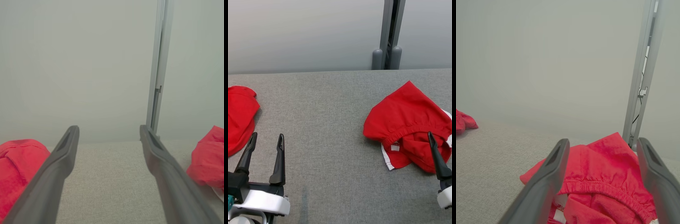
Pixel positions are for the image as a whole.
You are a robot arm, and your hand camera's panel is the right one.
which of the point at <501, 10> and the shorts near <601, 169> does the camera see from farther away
the point at <501, 10>
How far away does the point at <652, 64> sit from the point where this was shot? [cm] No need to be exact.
approximately 58 centimetres
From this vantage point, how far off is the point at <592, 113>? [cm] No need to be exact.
approximately 70 centimetres
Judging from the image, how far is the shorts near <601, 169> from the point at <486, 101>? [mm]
approximately 825 millimetres
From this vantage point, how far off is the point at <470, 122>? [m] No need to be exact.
approximately 0.48 metres
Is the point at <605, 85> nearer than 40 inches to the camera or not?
yes
